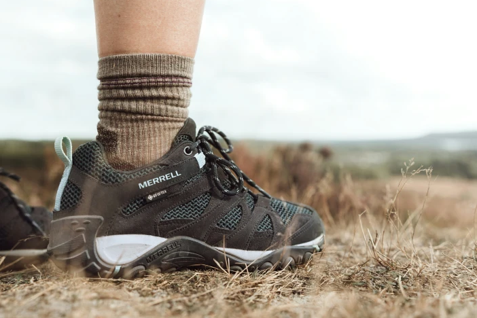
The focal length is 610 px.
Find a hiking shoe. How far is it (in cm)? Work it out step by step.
Pixel: (172, 213)
Endpoints: (54, 206), (321, 223)
Size in the image = sqrt((321 - 54)^2 + (223 - 206)^2) = 268 px
Actual size: about 27.5 cm
Depth = focal length * actual size / size in the image = 610 * 27.5 / 268 = 62.6 cm
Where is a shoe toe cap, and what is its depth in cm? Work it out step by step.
Pixel: (306, 227)
Endpoints: (288, 241), (319, 216)
Size in the image = sqrt((319 - 288)^2 + (241 - 216)^2) = 40 px
Actual size: about 4.6 cm
Depth = focal length * actual size / size in the image = 610 * 4.6 / 40 = 70.2 cm
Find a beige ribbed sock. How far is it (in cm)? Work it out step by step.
Pixel: (141, 106)
Endpoints: (119, 168), (160, 54)
Size in the image = sqrt((160 - 119)^2 + (168 - 54)^2) = 121 px
Actual size: about 12.4 cm
Depth = focal length * actual size / size in the image = 610 * 12.4 / 121 = 62.5 cm
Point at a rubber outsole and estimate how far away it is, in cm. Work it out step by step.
Pixel: (160, 257)
Endpoints: (47, 249), (308, 261)
Size in the image = sqrt((308 - 47)^2 + (261 - 249)^2) = 261 px
Actual size: about 26.2 cm
Depth = focal length * actual size / size in the image = 610 * 26.2 / 261 = 61.2 cm
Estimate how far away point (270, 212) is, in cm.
68.0
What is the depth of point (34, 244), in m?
0.716
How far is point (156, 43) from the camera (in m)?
0.607
